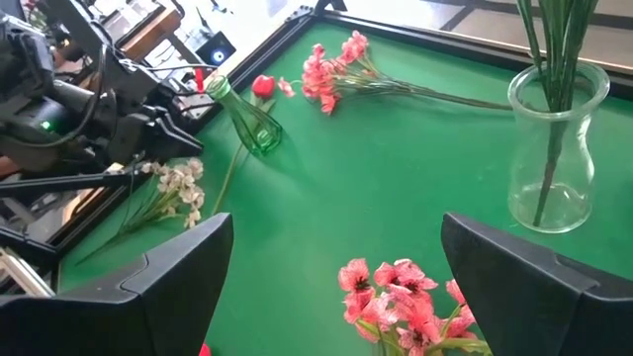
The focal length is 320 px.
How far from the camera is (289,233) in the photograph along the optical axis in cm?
39.6

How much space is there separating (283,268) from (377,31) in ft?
1.347

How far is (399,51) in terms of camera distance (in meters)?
0.489

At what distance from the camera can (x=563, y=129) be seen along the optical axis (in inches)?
7.21

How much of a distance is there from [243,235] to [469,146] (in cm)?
29.7

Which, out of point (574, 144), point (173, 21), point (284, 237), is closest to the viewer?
point (574, 144)

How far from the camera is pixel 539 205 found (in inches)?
9.80

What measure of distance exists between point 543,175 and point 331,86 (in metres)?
0.319

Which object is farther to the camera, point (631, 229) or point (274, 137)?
point (274, 137)

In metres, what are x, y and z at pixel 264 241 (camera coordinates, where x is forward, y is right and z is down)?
(0.408, -0.065, 0.085)

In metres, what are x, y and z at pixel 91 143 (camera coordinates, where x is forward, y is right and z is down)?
(0.418, -0.294, -0.041)

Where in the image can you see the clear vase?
(549, 148)

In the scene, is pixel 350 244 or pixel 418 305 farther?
pixel 350 244

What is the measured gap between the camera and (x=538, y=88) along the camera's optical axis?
198mm

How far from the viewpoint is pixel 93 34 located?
483 mm

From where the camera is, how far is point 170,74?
636 mm

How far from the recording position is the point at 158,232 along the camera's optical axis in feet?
1.727
